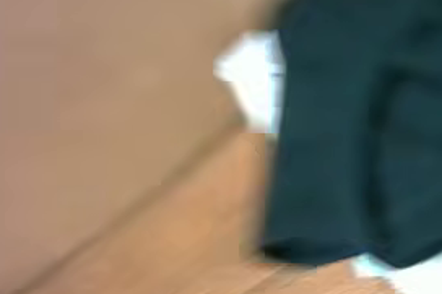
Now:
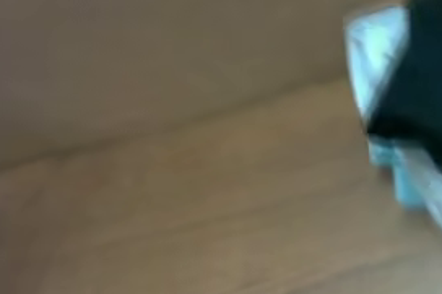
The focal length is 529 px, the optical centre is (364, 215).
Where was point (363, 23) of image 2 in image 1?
[235, 62]
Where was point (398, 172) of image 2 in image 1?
hidden
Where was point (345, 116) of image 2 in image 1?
hidden
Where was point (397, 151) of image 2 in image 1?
hidden
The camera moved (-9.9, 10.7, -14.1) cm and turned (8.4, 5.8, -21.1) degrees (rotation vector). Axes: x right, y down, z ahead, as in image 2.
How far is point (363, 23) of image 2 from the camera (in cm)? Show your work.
In image 1: (235, 62)
Lens distortion: small
Corrected for the turn = (235, 62) rotated by (-8.4, -5.8, 21.1) degrees = (234, 94)
Parallax in x = 234 − 363 = -129 px
Pixels from centre = 234 − 364 = -130 px
Depth = (focal length × move right − pixels from centre × move ahead) ÷ parallax = (529 × (-9.9) − (-130) × (-14.1)) ÷ (-129) = (-5237.1 − 1833) ÷ (-129) = -7070.1 ÷ (-129) = 54.8 cm
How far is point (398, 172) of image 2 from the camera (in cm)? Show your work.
In image 1: hidden, so can't triangulate
Depth ≈ 53.4 cm
